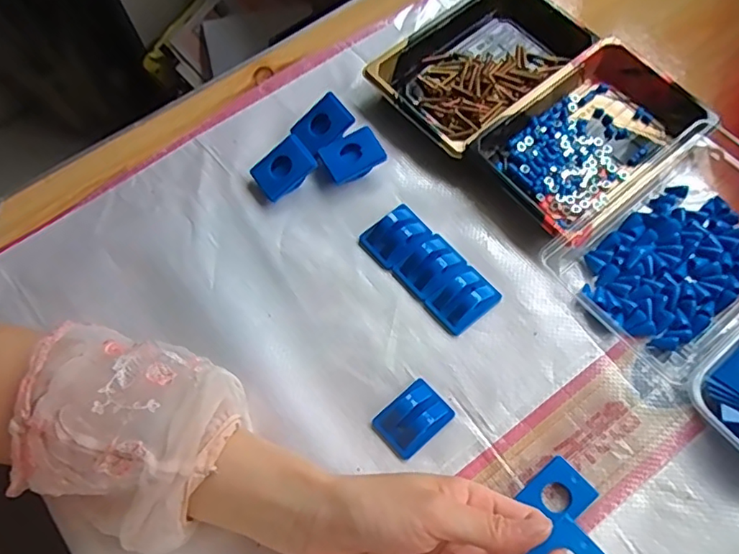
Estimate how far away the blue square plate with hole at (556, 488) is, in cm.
33.5
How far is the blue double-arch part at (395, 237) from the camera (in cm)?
39.5
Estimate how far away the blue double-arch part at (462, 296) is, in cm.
37.9
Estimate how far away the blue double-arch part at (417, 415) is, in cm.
35.1
